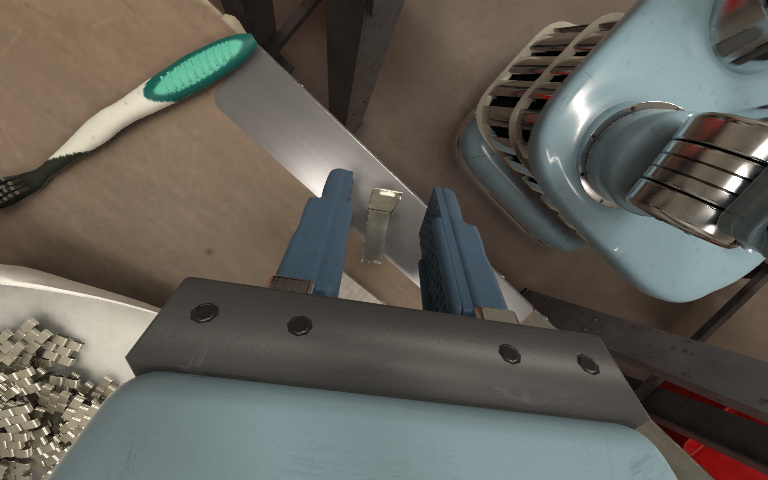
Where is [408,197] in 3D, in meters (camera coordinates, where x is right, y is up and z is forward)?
(0.016, 0.028, 0.202)

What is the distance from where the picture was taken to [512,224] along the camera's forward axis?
99.1 centimetres

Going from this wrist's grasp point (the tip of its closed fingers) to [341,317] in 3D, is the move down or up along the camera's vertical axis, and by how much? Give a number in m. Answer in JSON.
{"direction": "down", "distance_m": 0.034}

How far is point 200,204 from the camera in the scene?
7.62 inches

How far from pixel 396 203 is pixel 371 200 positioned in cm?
1.4

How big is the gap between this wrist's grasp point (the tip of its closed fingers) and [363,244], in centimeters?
5.8

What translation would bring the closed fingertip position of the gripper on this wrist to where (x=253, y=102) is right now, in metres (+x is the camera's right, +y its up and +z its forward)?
(-0.080, 0.064, 0.034)

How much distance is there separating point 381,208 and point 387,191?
0.032 m

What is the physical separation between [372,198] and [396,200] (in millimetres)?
14

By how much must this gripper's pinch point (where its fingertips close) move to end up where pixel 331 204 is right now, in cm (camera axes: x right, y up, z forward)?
(-2.1, -0.5, -3.8)

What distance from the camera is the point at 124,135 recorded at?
184 millimetres

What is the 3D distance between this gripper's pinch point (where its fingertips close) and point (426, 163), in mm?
825

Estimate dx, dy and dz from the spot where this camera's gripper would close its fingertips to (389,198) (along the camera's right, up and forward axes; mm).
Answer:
(1, 6, 23)

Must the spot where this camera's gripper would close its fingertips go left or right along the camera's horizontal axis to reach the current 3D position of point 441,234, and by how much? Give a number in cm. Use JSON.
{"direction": "right", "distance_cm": 1.9}

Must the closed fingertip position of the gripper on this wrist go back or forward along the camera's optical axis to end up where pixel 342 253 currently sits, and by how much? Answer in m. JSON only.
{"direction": "back", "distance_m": 0.055}

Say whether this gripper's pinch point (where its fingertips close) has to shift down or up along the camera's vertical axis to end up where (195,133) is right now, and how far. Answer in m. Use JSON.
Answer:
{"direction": "up", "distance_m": 0.046}

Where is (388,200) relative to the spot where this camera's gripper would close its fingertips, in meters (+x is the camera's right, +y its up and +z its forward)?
(0.000, 0.005, 0.027)

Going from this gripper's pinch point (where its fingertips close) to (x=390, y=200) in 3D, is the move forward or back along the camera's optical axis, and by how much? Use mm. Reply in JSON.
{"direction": "forward", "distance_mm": 26}

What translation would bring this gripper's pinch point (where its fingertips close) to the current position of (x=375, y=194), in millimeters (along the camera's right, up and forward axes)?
(-7, 8, 20)

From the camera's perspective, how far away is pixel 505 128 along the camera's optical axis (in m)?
0.727
